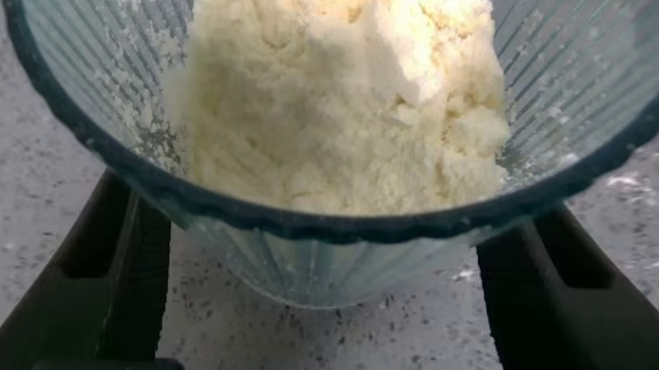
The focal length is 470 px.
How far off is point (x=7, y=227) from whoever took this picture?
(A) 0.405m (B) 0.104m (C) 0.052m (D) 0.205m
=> D
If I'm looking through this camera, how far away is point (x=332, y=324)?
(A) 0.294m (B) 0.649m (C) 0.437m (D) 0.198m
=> D
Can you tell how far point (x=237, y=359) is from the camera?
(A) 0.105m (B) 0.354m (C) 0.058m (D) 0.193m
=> D
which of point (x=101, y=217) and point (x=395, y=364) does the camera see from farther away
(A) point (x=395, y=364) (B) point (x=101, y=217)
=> A
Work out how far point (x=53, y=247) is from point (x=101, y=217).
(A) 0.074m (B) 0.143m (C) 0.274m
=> B
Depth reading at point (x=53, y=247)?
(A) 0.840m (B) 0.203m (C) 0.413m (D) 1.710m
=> B
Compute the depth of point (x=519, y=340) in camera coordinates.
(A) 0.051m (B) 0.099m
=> B
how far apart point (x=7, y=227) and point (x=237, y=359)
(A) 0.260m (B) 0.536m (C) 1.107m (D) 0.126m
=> D
